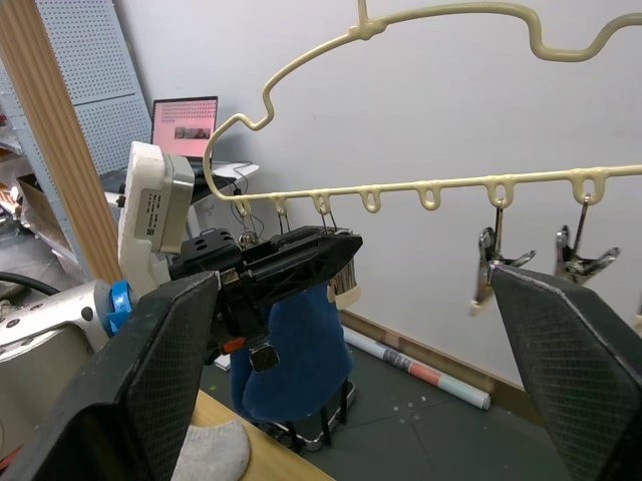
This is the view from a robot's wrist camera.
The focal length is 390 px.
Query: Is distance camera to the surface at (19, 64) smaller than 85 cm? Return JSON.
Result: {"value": true}
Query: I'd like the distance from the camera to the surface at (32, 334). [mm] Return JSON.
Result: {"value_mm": 184}
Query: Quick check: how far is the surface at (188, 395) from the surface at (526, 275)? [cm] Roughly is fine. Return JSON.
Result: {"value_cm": 8}
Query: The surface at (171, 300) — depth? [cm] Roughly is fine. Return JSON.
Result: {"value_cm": 8}
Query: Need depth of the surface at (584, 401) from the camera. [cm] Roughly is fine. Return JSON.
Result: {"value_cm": 7}
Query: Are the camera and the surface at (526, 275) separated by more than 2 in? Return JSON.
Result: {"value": true}
